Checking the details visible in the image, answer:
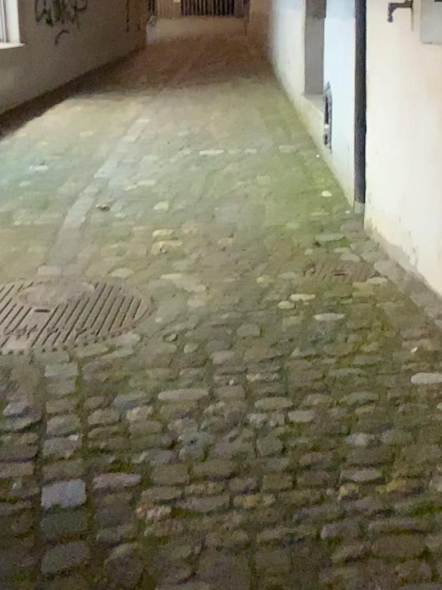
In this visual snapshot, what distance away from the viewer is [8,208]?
4465 millimetres

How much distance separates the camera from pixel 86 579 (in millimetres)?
2023

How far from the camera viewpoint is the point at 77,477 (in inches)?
93.3

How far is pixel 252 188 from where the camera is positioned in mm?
4673

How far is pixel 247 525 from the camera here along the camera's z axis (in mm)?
2163

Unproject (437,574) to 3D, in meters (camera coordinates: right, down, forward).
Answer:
(0.41, 0.52, 1.98)

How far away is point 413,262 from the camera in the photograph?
11.8 feet

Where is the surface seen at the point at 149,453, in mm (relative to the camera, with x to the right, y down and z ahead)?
(-165, 365, 2463)

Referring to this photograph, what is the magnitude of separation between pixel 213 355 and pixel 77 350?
0.40 m

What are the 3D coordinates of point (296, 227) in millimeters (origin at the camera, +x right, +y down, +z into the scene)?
(300, -266, 4117)

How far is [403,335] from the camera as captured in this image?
307 centimetres

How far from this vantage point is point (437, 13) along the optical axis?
312cm

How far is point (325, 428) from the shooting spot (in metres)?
2.54
